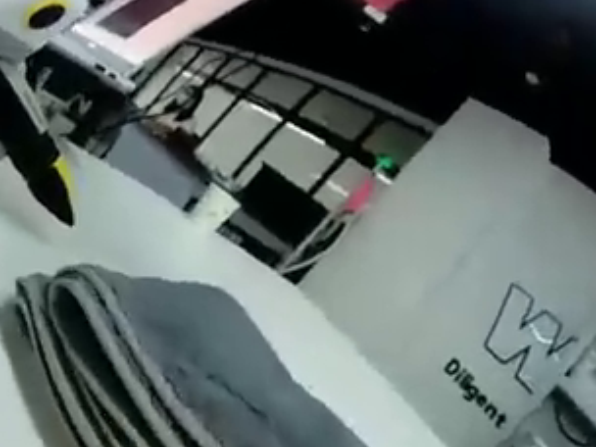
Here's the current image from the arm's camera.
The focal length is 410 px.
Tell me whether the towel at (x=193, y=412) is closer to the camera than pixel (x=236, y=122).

yes

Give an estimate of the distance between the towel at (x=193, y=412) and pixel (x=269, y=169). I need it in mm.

4067mm

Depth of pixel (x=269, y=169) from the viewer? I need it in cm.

414.8cm

